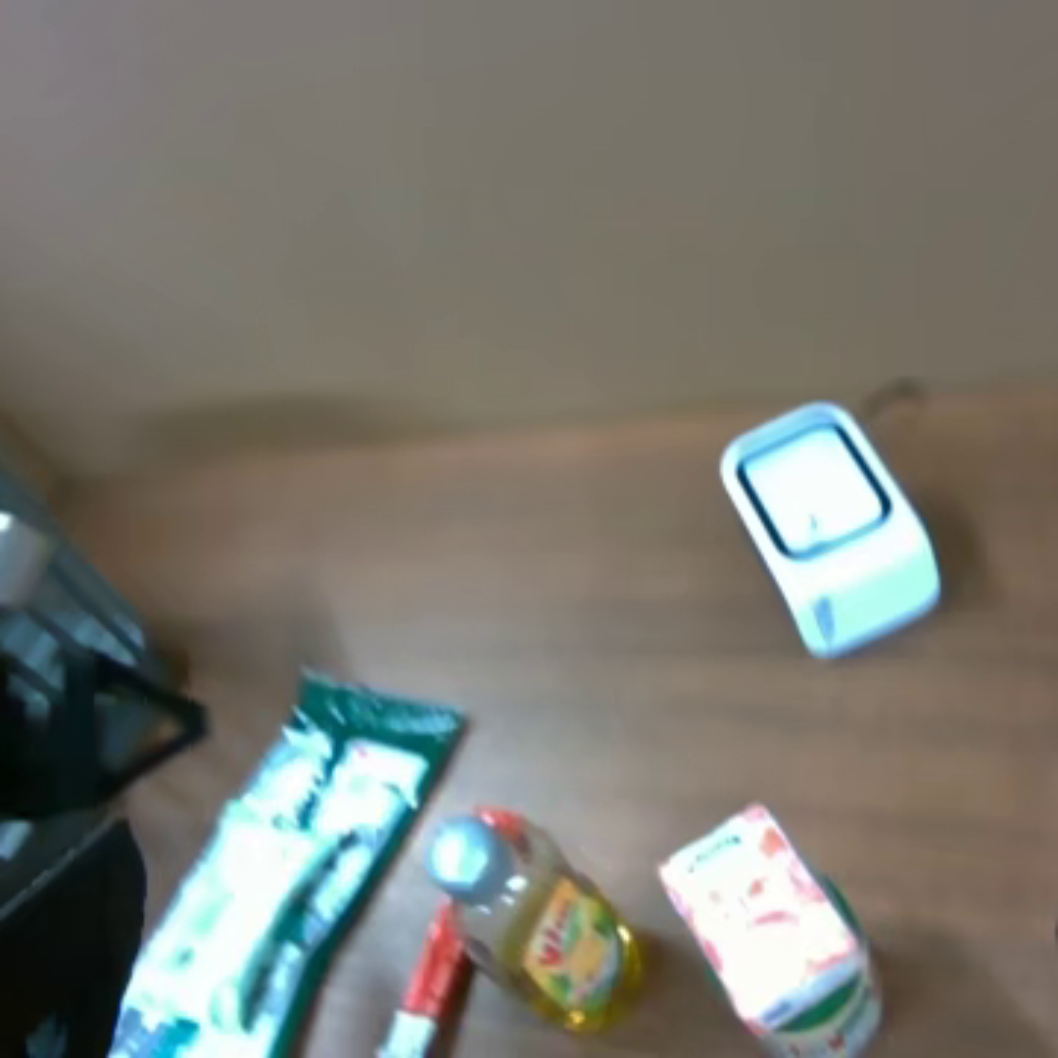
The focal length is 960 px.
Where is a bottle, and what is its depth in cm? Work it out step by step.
Location: (548, 938)
Edges: (477, 968), (578, 874)
Span in the image = sqrt((578 - 477)^2 + (968 - 874)^2) = 138 px
True span: about 5.9 cm
Distance = focal length * true span / span in the image = 960 * 5.9 / 138 = 41.0 cm
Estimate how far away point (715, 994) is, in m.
0.471
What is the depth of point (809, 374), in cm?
71.3
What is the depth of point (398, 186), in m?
0.670
